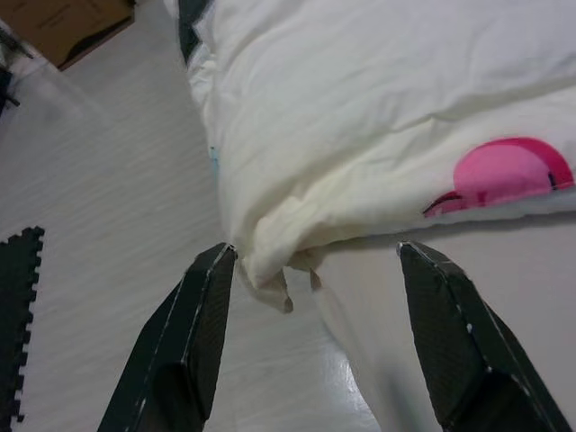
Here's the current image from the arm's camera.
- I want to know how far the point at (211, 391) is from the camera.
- 83 millimeters.
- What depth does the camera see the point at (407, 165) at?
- 208 millimeters.
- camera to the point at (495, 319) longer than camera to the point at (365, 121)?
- No.
